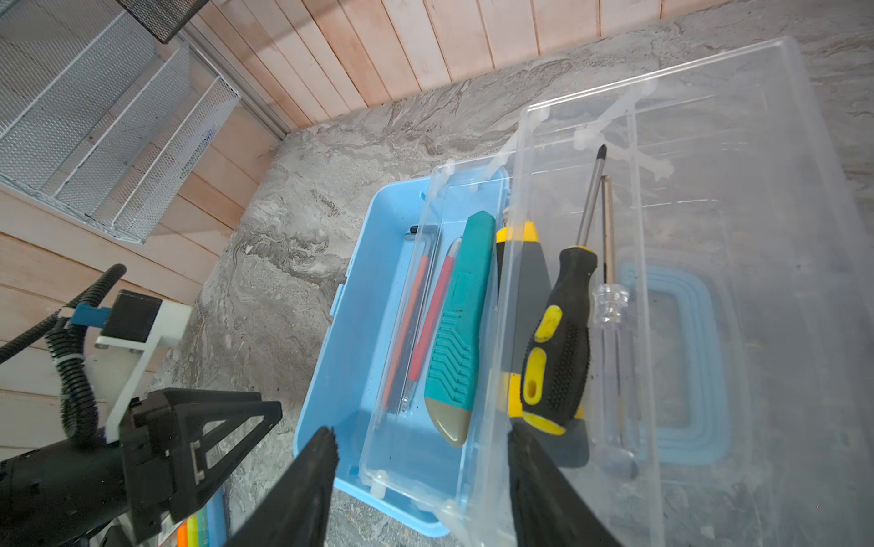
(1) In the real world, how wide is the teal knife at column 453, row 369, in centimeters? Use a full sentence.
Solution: Side to side, the width of the teal knife at column 453, row 369 is about 2.8 cm.
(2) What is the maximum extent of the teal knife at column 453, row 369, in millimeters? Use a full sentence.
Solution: The object referred to as the teal knife at column 453, row 369 is roughly 156 mm long.
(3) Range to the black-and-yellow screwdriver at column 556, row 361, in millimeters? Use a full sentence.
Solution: In camera coordinates, the black-and-yellow screwdriver at column 556, row 361 has a depth of 130 mm.
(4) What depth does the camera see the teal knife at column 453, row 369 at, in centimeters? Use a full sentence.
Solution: The distance from the camera to the teal knife at column 453, row 369 is 19.7 cm.
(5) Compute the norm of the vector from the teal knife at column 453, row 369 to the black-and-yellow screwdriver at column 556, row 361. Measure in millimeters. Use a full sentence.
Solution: The direct distance between the teal knife at column 453, row 369 and the black-and-yellow screwdriver at column 556, row 361 works out to 80 mm.
